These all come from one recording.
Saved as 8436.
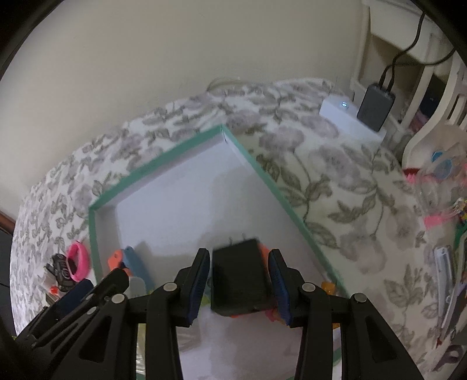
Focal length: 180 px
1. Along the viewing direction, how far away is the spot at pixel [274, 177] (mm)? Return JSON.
{"result_mm": 210}
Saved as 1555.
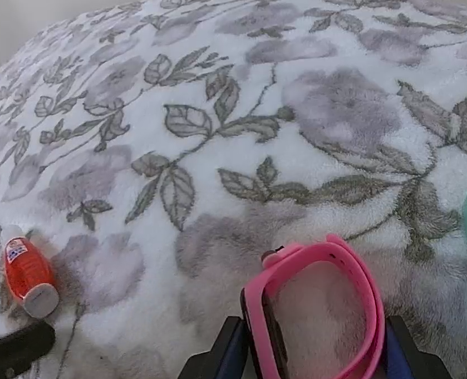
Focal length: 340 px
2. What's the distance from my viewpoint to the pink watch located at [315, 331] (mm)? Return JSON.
{"result_mm": 116}
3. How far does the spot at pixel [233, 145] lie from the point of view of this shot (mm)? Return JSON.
{"result_mm": 186}
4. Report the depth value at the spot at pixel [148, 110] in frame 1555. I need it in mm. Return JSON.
{"result_mm": 236}
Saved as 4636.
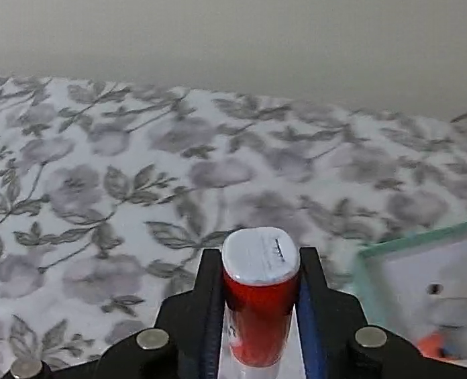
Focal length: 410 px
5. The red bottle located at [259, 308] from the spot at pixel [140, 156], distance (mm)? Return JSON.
{"result_mm": 362}
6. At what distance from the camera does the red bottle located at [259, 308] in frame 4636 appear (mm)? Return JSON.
{"result_mm": 111}
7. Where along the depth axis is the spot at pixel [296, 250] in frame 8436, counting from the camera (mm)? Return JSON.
{"result_mm": 169}
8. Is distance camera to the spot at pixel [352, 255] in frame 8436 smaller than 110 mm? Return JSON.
{"result": false}
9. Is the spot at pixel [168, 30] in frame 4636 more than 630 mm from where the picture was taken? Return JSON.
{"result": false}
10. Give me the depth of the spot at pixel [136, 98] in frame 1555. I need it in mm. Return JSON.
{"result_mm": 252}
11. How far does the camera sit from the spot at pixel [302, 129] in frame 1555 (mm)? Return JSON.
{"result_mm": 179}
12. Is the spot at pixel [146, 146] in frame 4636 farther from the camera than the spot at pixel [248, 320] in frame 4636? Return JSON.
{"result": true}
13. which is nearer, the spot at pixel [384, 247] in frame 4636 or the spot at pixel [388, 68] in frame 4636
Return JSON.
{"result": "spot at pixel [384, 247] in frame 4636"}
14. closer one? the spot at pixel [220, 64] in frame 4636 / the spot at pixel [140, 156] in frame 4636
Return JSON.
{"result": "spot at pixel [140, 156] in frame 4636"}
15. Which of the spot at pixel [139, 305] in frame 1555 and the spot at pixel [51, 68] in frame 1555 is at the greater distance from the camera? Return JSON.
{"result": "spot at pixel [51, 68] in frame 1555"}
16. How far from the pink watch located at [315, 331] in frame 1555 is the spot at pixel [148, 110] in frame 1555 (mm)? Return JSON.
{"result_mm": 186}
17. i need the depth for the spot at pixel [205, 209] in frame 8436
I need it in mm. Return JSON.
{"result_mm": 201}
